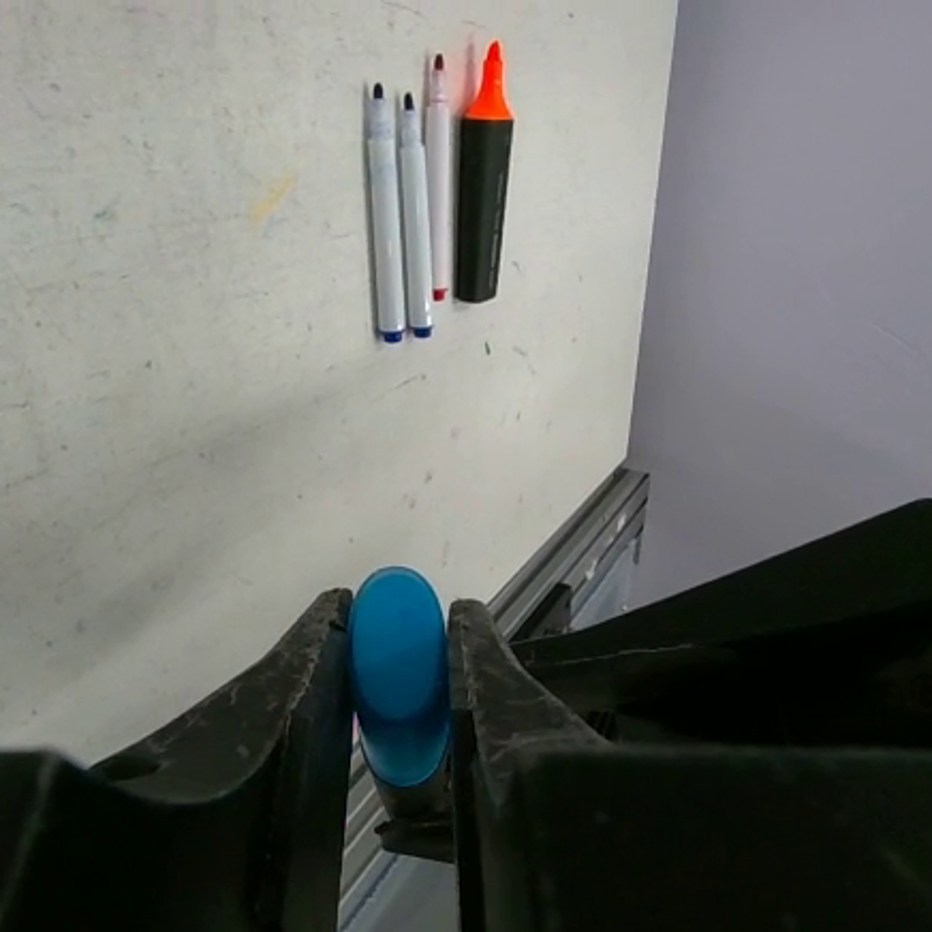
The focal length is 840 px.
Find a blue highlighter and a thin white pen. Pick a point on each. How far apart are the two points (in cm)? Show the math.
Blue highlighter: at (396, 620), depth ~ 12.8 cm
Thin white pen: at (411, 133), depth ~ 29.7 cm
Difference across the image ~ 15.3 cm
Depth difference = 29.7 - 12.8 = 16.9 cm
Distance = sqrt(difference across the image**2 + depth difference**2) = sqrt(15.3**2 + 16.9**2) = 22.8 cm
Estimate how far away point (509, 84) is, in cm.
36.3
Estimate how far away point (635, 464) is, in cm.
75.1
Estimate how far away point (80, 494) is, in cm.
21.2
